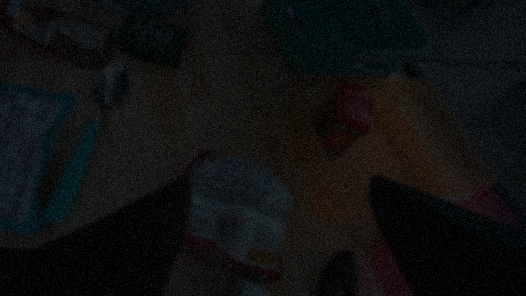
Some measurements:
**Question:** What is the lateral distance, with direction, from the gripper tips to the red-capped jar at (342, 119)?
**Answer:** 0.082 m to the right.

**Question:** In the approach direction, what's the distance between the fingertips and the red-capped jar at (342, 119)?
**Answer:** Around 0.206 m.

